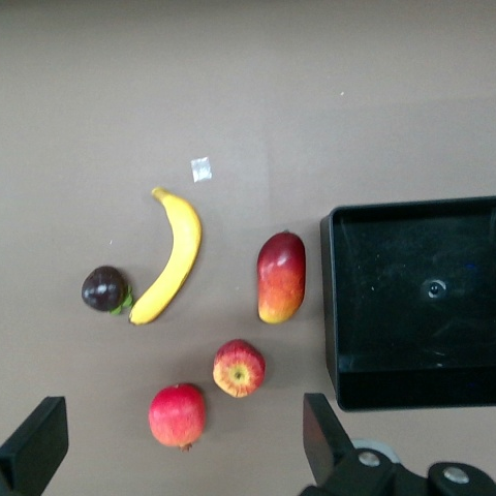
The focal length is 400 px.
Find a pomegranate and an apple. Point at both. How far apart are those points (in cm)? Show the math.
Pomegranate: at (179, 415), depth ~ 51.4 cm
Apple: at (239, 368), depth ~ 51.1 cm
Gap across the image ~ 9.9 cm
Depth gap = 51.4 - 51.1 = 0.3 cm
Distance = sqrt(gap across the image**2 + depth gap**2) = sqrt(9.9**2 + 0.3**2) = 9.9 cm
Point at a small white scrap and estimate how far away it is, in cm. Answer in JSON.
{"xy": [202, 169], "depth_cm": 55.5}
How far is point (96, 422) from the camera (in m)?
0.587
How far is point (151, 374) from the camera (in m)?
0.578
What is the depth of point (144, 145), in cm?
55.6
